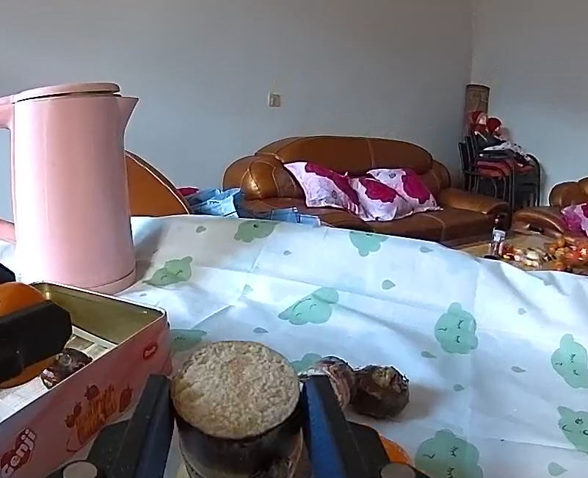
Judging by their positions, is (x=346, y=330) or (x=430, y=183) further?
(x=430, y=183)

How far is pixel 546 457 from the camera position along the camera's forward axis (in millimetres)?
232

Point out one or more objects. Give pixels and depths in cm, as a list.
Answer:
- worktop (535, 451): 23.9 cm
- cut dark fruit (238, 422): 10.2 cm

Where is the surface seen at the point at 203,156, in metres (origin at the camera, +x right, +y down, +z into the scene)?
(-0.572, -0.535, 2.836)

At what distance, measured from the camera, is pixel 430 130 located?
13.532ft

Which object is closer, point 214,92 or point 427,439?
point 427,439

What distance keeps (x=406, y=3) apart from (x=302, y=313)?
13.399 feet

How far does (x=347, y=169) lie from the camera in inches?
121.81

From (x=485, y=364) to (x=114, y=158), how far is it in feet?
1.359

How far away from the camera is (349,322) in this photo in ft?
1.361

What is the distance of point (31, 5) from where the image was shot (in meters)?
1.973

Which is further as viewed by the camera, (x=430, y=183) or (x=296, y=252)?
(x=430, y=183)

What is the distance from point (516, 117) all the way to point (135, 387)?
15.379ft

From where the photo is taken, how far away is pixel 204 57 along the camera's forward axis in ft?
8.845

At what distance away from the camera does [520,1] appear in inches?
148.76

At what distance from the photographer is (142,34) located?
2419 mm

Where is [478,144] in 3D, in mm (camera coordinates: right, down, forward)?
(1769, -910, 3991)

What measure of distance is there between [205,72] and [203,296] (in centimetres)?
257.3
